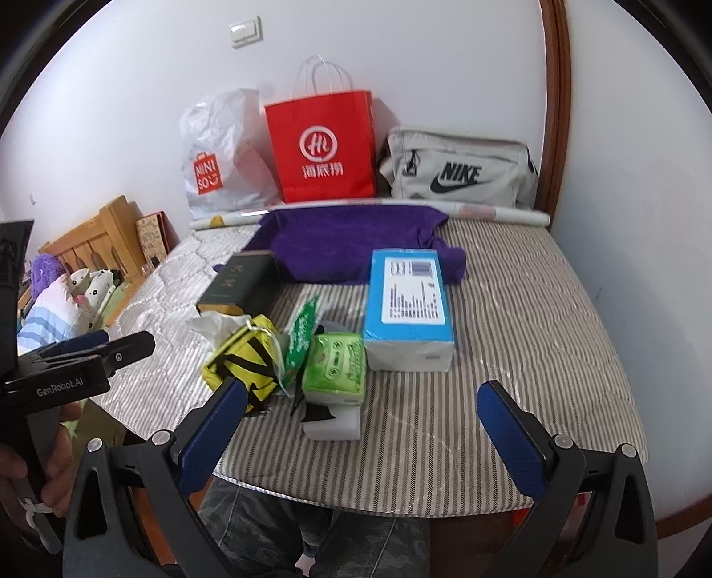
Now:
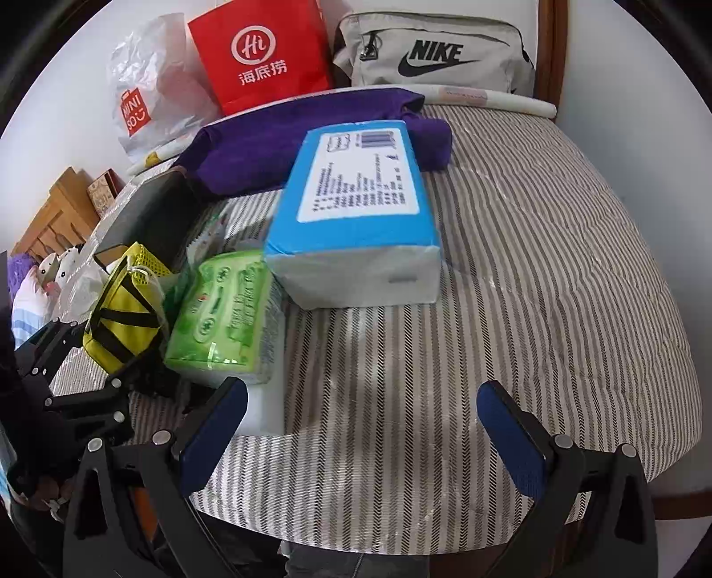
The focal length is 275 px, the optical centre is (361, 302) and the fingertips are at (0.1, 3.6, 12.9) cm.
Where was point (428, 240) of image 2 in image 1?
[449, 338]
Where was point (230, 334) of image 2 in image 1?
[349, 377]
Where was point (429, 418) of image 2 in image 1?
[442, 431]
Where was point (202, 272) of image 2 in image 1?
[321, 341]
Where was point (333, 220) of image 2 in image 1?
[401, 324]
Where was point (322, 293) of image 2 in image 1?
[387, 362]
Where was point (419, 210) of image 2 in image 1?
[445, 322]
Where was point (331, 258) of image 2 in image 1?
[399, 344]
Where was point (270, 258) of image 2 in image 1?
[368, 340]
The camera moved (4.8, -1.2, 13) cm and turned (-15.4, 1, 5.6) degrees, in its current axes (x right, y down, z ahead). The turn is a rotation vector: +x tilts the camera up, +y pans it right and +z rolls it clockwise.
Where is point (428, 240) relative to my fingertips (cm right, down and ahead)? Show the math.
Same point in image 1: (449, 338)
Lens distortion: too large to triangulate
Depth ≈ 12.3 cm
Right of the camera ≈ 3.1 cm
Down from the camera ≈ -2.9 cm
From the fingertips = (right, down, depth) - fingertips = (3.1, -2.9, 12.3) - (0.1, 3.6, 12.9) = (3.0, -6.5, -0.6) cm
Between the fingers? no
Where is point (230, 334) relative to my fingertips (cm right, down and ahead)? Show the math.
Same point in image 1: (349, 377)
Lens distortion: too large to triangulate
Depth ≈ 11.3 cm
Right of the camera ≈ -5.9 cm
Down from the camera ≈ 1.5 cm
From the fingertips = (right, down, depth) - fingertips = (-5.9, 1.5, 11.3) - (0.1, 3.6, 12.9) = (-6.0, -2.1, -1.6) cm
Between the fingers? no
